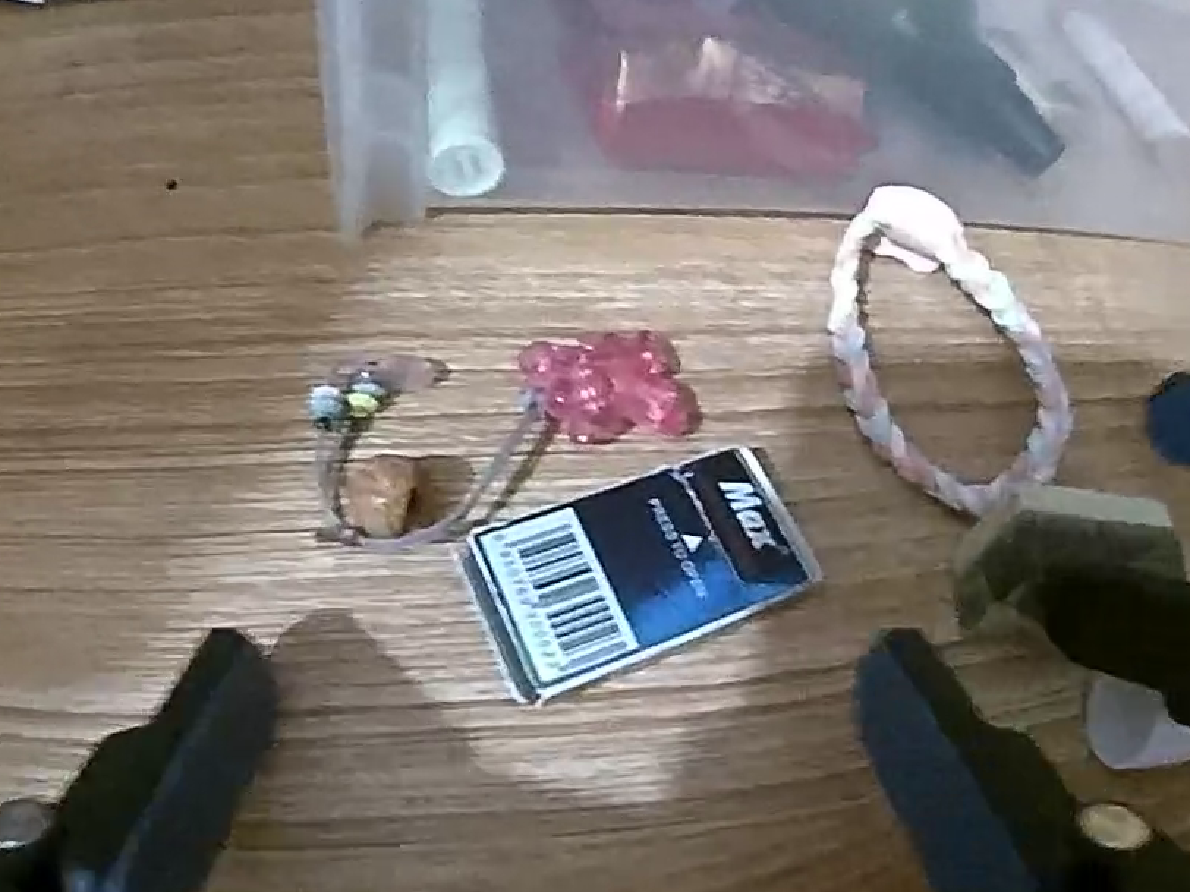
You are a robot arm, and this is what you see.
What is the depth value of the brown charm near <381, 491>, in cm? -> 13.7
1 centimeter: is the blue Max box near <639, 579> wider than that? Reply YES or NO. -> YES
Please determine how far apart the blue Max box near <639, 579> and the brown charm near <381, 491> are. Answer in cm. -> 4.2
